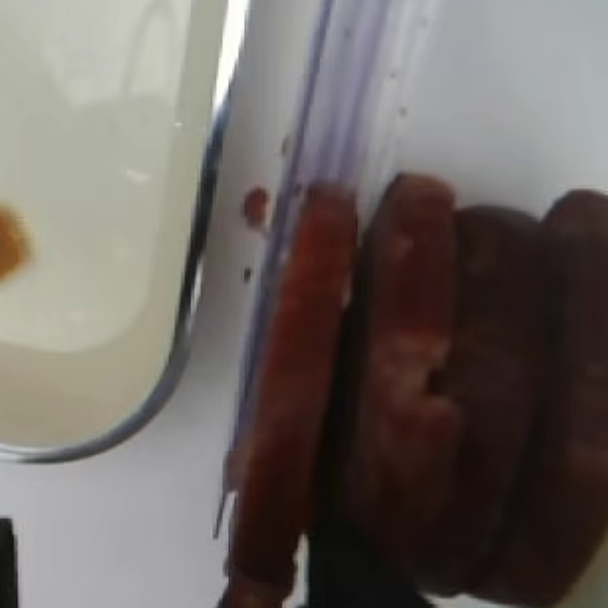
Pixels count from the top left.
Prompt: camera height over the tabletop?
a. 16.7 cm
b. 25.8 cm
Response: a

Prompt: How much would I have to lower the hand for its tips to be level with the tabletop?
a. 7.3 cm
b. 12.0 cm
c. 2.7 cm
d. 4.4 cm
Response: a

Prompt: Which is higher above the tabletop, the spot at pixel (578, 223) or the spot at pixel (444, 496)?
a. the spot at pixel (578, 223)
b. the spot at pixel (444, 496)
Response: b

